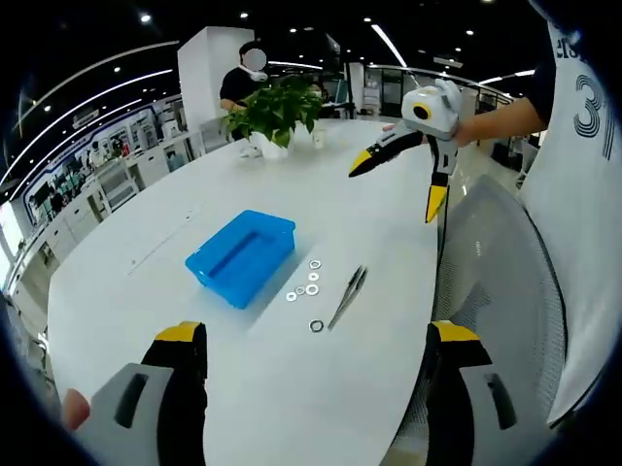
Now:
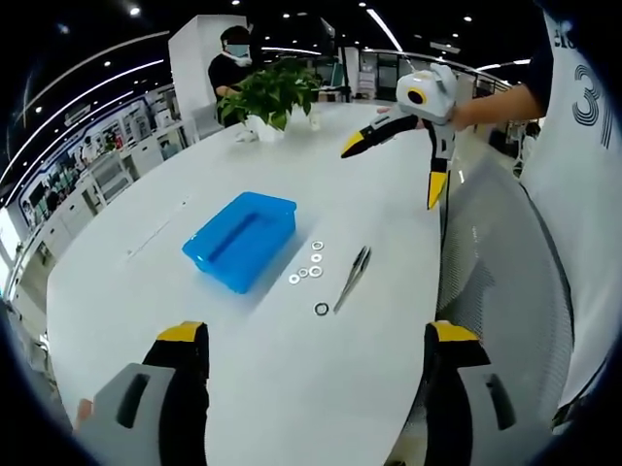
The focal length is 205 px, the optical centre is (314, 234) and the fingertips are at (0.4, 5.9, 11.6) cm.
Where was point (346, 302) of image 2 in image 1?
[340, 319]
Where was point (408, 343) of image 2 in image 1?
[400, 360]
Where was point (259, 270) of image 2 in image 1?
[257, 287]
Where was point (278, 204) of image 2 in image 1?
[278, 223]
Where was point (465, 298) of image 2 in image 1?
[459, 317]
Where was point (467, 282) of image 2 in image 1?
[462, 303]
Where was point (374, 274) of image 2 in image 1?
[370, 292]
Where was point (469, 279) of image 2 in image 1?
[465, 299]
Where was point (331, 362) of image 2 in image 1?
[325, 377]
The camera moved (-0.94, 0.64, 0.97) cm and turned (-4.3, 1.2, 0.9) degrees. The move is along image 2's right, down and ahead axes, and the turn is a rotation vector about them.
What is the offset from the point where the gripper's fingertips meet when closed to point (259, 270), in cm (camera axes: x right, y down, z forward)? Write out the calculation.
In image 1: (257, 287)
Lens distortion: small
With the camera's turn undone = (257, 287) rotated by (4.3, -1.2, -0.9) degrees = (254, 272)
Parallax in x = 254 - 259 = -5 px, too small to triangulate
Depth ≈ 29.0 cm
Right of the camera ≈ -8.1 cm
Down from the camera ≈ 5.3 cm
From the fingertips = (right, down, depth) - fingertips = (-8.1, 5.3, 29.0) - (0.4, 5.9, 11.6) = (-8.5, -0.6, 17.4) cm
Between the fingers? no
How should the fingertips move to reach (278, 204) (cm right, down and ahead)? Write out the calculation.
In image 1: (278, 223)
Lens distortion: small
With the camera's turn undone = (278, 223) rotated by (4.3, -1.2, -0.9) degrees = (273, 208)
Parallax in x = 273 - 278 = -5 px, too small to triangulate
Depth ≈ 34.9 cm
Right of the camera = (x - centre x) × depth / focal length = (278 - 314) × 34.9 / 205 = -6.1 cm
Down from the camera = (y - centre y) × depth / focal length = (204 - 234) × 34.9 / 205 = -5.1 cm
From the fingertips = (right, down, depth) - fingertips = (-6.1, -5.1, 34.9) - (0.4, 5.9, 11.6) = (-6.5, -11.0, 23.3) cm
Between the fingers? no
